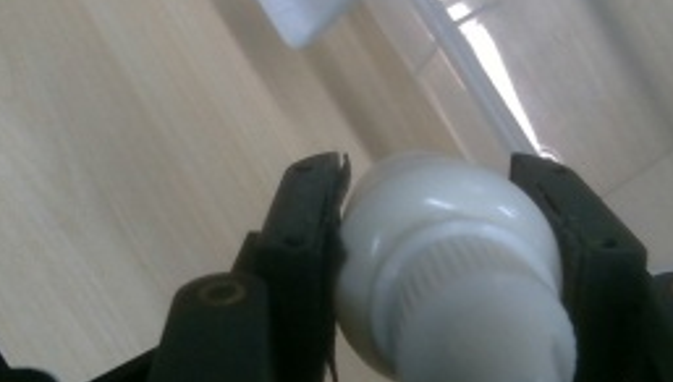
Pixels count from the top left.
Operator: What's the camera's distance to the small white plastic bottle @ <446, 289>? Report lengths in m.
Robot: 0.065 meters
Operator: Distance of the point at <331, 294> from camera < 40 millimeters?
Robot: no
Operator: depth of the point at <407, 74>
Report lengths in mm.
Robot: 250 millimeters
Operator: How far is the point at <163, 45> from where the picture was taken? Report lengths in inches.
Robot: 9.8 inches
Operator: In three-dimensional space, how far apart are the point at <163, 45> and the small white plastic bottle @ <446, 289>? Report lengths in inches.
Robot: 8.6 inches
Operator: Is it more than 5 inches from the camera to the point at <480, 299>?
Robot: no
